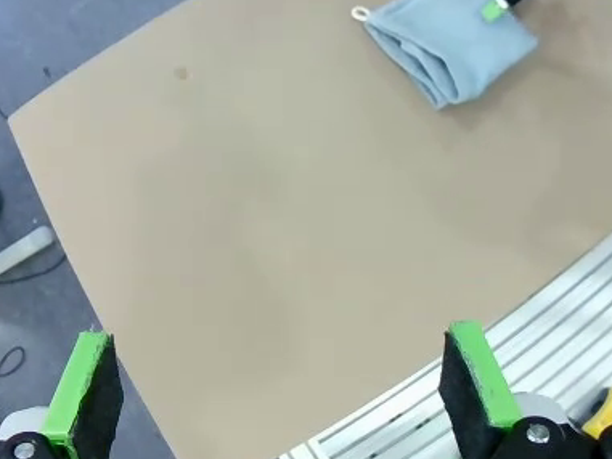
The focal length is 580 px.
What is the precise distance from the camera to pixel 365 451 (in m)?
0.798

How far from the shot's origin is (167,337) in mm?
706

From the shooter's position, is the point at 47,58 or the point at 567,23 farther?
the point at 47,58

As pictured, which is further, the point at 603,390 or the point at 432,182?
the point at 603,390

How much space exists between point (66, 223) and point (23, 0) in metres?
1.522

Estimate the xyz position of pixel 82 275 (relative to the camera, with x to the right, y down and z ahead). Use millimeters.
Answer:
(-292, 64, 727)

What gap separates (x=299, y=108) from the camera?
0.747 metres

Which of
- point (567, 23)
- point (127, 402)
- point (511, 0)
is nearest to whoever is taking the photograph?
point (511, 0)

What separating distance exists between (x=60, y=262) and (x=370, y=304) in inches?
50.02

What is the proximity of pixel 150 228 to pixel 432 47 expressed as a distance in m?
0.431

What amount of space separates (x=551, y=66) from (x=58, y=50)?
161.2cm

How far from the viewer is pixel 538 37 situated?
2.433ft

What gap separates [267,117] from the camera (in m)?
0.748

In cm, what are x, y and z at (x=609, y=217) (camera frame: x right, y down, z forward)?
(39.8, -1.0, 69.5)

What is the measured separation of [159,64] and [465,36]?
418mm

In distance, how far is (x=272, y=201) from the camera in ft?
2.389

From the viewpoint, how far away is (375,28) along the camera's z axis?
0.731 m

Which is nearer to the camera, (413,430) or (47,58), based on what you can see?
(413,430)

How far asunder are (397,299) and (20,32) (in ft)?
5.727

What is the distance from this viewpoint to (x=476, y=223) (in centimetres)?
70.6

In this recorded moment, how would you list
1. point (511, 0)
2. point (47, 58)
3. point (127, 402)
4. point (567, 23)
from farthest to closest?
point (47, 58)
point (127, 402)
point (567, 23)
point (511, 0)

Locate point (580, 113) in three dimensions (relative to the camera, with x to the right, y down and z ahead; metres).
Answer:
(0.374, -0.151, 0.720)

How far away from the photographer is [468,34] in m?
0.715
